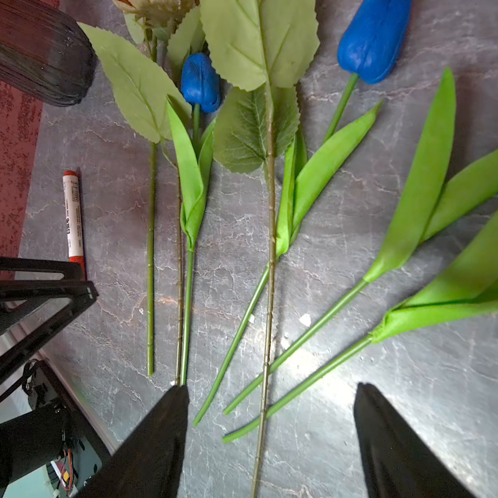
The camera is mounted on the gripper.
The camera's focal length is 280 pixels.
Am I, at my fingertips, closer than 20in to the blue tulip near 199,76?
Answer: Yes.
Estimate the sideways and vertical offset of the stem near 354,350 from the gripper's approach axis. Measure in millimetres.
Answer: Right 55mm, down 50mm.
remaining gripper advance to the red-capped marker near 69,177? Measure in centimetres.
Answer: 29.5cm.
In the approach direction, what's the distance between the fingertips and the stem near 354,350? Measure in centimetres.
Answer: 7.0cm.
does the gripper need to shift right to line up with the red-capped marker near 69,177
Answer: No.
